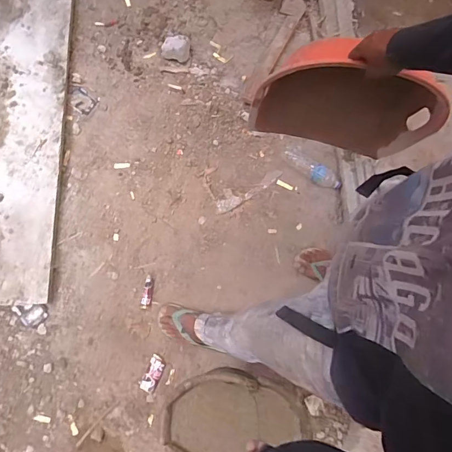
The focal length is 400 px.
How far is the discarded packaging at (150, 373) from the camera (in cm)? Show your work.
Opposite edges: (161, 357), (144, 392)
Real size ~ 12.5 cm
Size in pixels = sqrt((161 - 144)**2 + (392 - 357)**2) = 39 px
Depth = focal length * real size / size in pixels = 400 * 12.5 / 39 = 128.2 cm
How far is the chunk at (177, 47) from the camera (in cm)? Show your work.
Opposite edges: (160, 49), (191, 49)
Real size ~ 12.2 cm
Size in pixels = 191 - 160 = 31 px
Depth = focal length * real size / size in pixels = 400 * 12.2 / 31 = 157.4 cm
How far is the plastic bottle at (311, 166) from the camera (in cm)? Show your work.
Opposite edges: (284, 150), (339, 187)
Real size ~ 24.2 cm
Size in pixels = sqrt((339 - 284)**2 + (187 - 150)**2) = 66 px
Depth = focal length * real size / size in pixels = 400 * 24.2 / 66 = 146.7 cm
